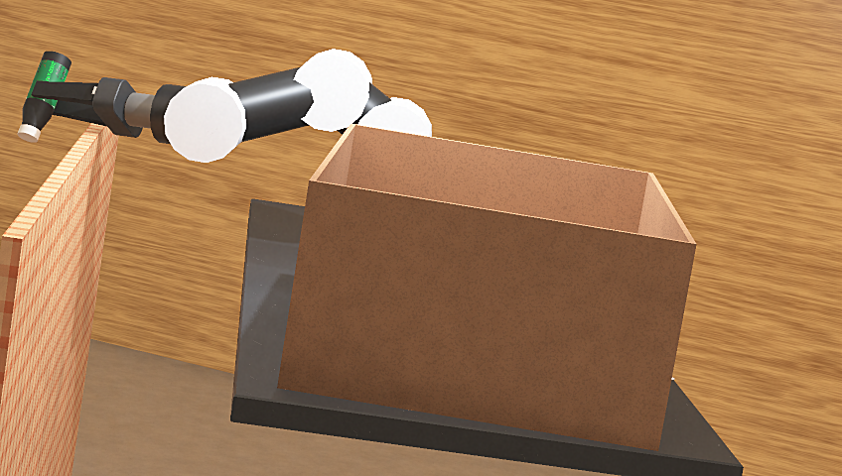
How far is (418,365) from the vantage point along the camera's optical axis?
212.6 cm

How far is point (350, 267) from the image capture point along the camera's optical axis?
2.113 m

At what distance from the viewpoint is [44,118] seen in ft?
9.570

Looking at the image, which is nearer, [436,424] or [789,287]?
[436,424]

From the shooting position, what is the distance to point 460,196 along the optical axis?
269.6cm

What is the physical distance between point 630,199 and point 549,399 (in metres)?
0.618

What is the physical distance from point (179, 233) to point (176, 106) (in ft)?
9.457

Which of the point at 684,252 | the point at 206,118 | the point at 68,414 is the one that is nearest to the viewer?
the point at 684,252

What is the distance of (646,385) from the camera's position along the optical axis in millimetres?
2120

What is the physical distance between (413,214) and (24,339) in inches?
17.77

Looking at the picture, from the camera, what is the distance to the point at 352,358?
6.980 feet

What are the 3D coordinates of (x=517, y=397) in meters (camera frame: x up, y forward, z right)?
(-0.165, 2.127, 0.100)

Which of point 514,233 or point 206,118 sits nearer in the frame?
point 514,233

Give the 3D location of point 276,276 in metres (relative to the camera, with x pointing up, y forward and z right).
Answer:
(-0.051, 2.747, -0.193)

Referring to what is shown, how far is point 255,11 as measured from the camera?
550.7cm

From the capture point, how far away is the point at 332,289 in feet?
6.946

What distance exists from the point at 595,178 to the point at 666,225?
13.61 inches
